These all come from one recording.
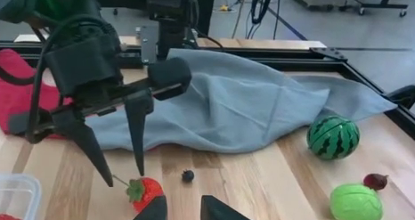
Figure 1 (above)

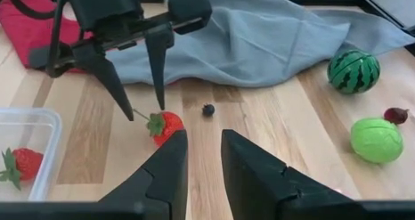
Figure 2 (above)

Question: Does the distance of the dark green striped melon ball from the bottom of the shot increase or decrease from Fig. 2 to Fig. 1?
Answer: decrease

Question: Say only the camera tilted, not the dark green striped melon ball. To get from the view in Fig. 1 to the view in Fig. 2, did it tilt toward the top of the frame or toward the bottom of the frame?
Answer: toward the bottom of the frame

